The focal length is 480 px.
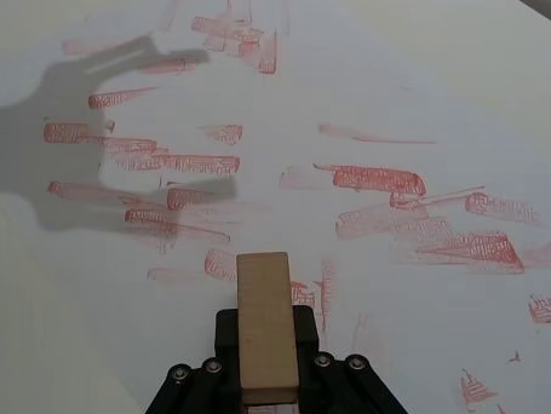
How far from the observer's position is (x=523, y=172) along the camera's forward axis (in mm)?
213

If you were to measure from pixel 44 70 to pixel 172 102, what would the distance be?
72 mm

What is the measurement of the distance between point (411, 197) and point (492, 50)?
0.316ft

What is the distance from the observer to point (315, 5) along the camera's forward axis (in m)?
0.249

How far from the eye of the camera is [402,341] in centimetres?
18.1

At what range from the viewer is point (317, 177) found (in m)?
0.209

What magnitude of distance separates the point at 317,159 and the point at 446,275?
7.2 centimetres

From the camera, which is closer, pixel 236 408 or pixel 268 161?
pixel 236 408

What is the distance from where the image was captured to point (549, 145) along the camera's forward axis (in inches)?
8.60

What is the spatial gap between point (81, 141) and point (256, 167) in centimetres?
8.3

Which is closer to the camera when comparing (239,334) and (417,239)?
(239,334)

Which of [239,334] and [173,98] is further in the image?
[173,98]

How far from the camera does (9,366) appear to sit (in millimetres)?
178

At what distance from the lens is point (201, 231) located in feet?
0.651

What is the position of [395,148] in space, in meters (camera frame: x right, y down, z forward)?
(0.054, -0.027, 0.216)

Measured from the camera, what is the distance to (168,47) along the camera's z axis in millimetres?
239

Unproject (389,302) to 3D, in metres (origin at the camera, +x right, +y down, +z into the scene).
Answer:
(0.044, 0.037, 0.187)

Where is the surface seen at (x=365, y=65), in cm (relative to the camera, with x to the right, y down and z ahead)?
(4.4, -6.9, 23.4)

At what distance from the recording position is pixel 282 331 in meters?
0.151

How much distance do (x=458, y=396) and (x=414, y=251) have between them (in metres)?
0.056

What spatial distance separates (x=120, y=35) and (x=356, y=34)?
122 mm
